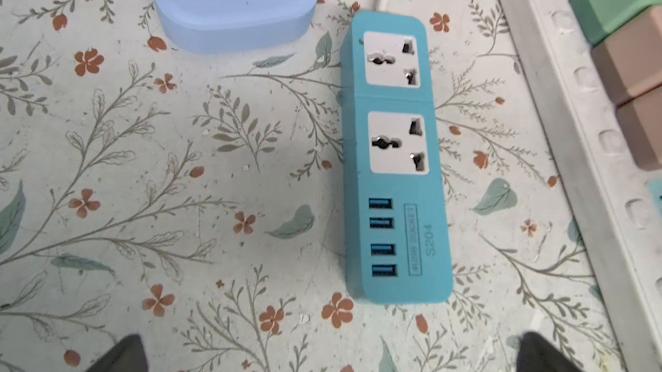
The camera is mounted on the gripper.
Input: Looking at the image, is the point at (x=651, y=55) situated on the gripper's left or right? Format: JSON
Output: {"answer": "right"}
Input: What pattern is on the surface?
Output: Flowers, leaves and thin branches
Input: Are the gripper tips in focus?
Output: No, the dark tips at the bottom edge look blurry.
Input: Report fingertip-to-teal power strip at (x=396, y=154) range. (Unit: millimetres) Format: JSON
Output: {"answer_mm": 126}
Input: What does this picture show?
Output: A teal power strip with sockets and USB ports lies on a floral-patterned surface, with a pale blue object above it and a white rack-like edge to the right.
